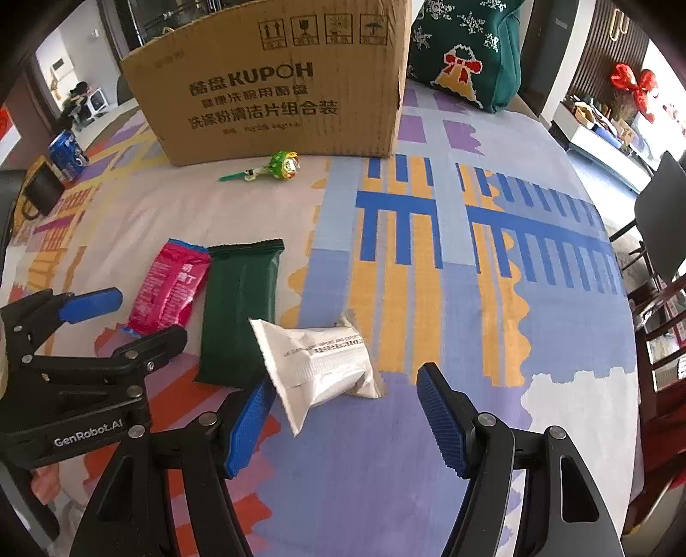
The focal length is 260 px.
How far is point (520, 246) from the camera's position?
172 millimetres

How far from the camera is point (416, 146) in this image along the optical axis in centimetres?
21.8

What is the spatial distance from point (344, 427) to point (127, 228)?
0.27 metres

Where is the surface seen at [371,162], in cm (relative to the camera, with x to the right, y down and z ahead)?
(2.1, -11.5, 20.8)

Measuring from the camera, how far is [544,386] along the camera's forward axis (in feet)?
0.43

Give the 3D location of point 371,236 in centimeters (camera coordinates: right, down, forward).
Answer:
(1.7, -4.0, 17.7)

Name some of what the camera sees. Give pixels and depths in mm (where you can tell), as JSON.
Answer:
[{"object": "blue can", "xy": [67, 154]}, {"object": "white packet", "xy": [320, 369], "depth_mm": 105}]

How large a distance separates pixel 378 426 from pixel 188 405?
0.12m

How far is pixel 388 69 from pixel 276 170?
4.51 inches

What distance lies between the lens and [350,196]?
0.19m

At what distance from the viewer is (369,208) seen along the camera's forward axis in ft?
0.61

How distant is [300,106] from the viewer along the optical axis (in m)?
0.16

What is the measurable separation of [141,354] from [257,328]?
6.2 cm

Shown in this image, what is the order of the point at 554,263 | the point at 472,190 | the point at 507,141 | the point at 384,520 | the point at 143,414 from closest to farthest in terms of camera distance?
the point at 143,414
the point at 384,520
the point at 554,263
the point at 472,190
the point at 507,141

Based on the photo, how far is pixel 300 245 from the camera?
0.17 m

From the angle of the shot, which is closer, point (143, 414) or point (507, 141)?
point (143, 414)

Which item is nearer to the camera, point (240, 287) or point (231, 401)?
point (231, 401)

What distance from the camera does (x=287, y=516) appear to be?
0.351ft
